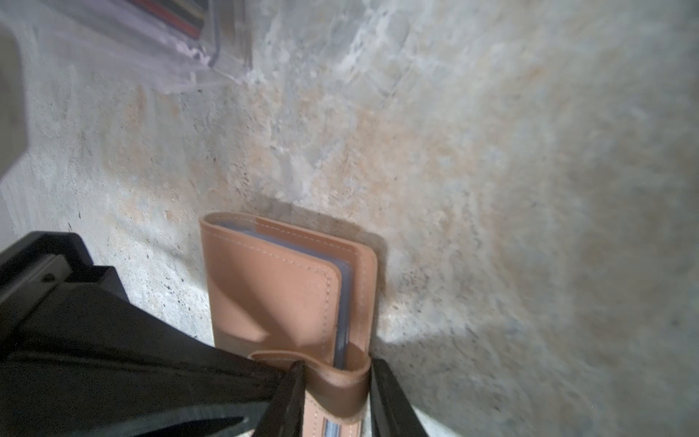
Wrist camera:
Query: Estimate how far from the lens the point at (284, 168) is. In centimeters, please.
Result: 9.8 centimeters.
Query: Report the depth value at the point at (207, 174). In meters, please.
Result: 0.124 meters.
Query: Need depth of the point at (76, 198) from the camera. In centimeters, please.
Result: 23.9 centimeters.
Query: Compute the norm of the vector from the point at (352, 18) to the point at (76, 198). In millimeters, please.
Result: 310 millimeters.
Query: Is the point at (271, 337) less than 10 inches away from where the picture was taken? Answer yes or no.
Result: Yes.
